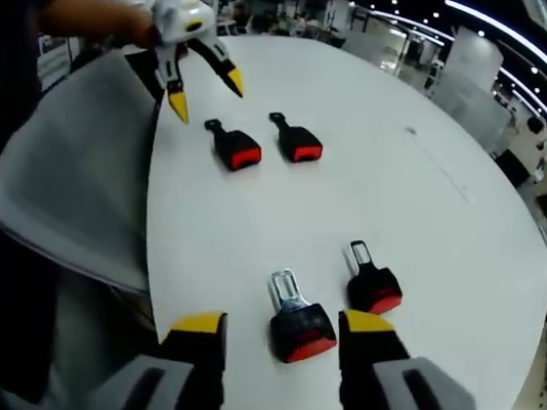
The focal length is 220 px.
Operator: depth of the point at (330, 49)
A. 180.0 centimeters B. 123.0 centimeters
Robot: B.
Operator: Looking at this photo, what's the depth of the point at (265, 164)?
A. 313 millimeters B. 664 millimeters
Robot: A.
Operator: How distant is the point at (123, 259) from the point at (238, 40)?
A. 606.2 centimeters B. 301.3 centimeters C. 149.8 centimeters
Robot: C.
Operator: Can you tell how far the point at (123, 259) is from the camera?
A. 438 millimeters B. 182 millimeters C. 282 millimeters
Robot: B.
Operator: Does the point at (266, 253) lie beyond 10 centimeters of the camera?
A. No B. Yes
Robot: B.
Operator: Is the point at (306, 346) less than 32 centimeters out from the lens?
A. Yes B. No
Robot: A.
